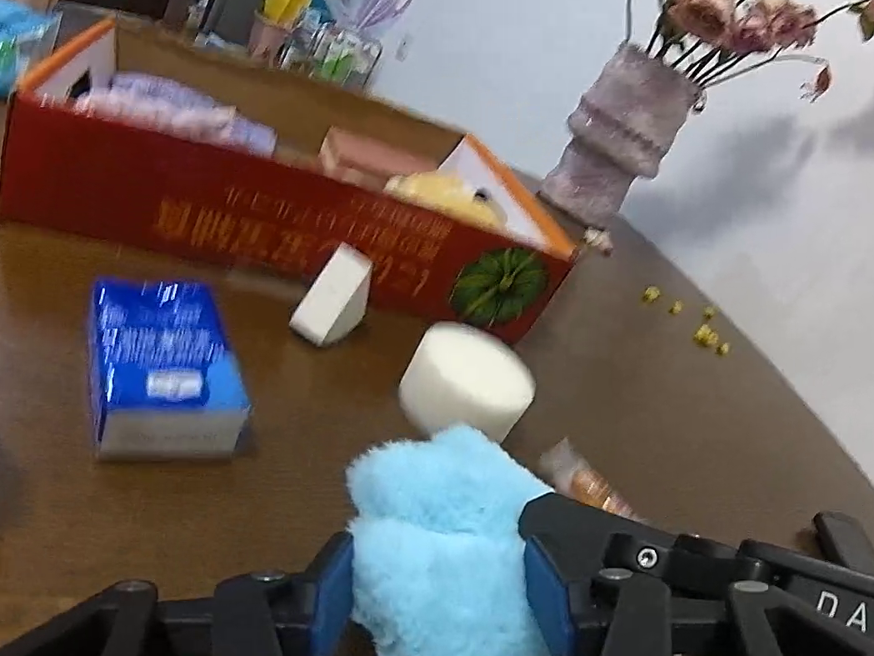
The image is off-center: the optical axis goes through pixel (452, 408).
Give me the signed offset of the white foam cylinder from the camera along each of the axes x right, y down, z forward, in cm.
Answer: (1.1, -0.6, 27.8)
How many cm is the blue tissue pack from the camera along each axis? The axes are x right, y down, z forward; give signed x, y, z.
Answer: (-9.8, -1.0, 19.9)
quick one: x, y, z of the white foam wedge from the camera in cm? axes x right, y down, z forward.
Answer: (-5.4, -4.6, 29.2)
